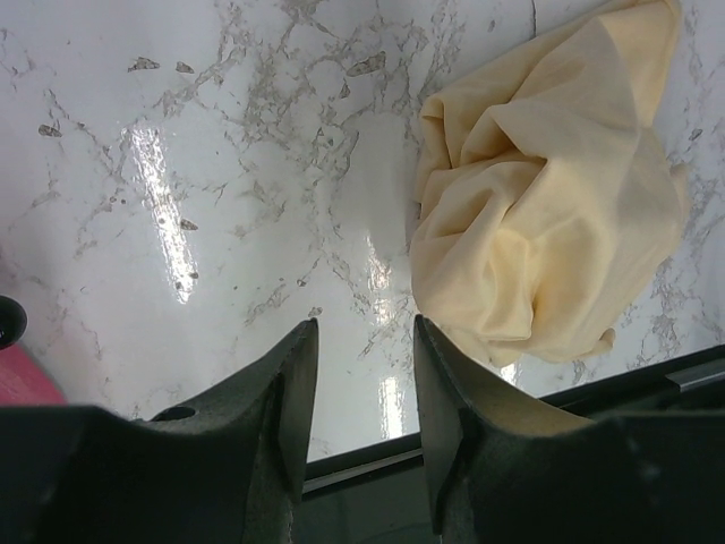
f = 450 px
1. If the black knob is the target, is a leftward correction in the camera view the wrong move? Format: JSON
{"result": "no"}
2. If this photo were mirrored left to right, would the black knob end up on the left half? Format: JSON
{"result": "no"}
